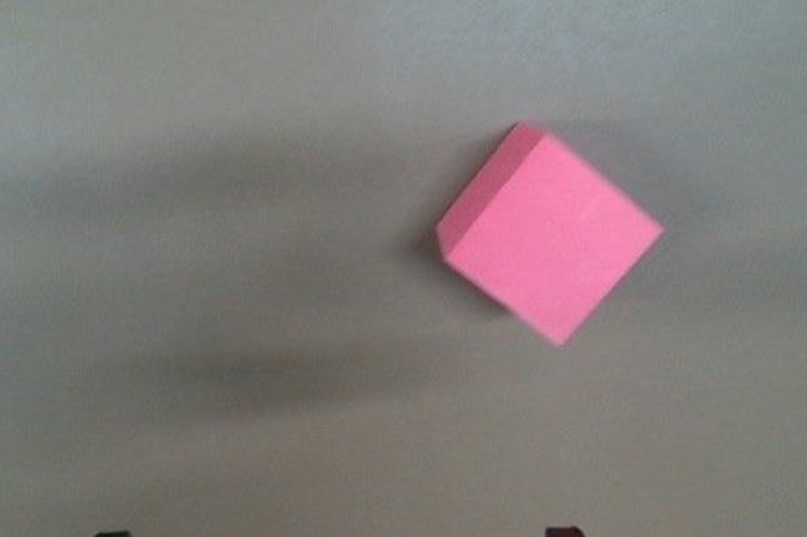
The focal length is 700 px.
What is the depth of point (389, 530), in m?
0.37
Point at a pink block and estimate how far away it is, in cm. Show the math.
Pixel: (541, 231)
Edges: (492, 295), (595, 170)
Apparent size = sqrt((595 - 492)^2 + (295 - 170)^2) = 162 px
Physical size ≈ 5.9 cm
Distance from the camera = focal length * physical size / apparent size = 700 * 5.9 / 162 = 25.5 cm
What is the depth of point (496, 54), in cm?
29.6
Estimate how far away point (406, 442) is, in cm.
35.2
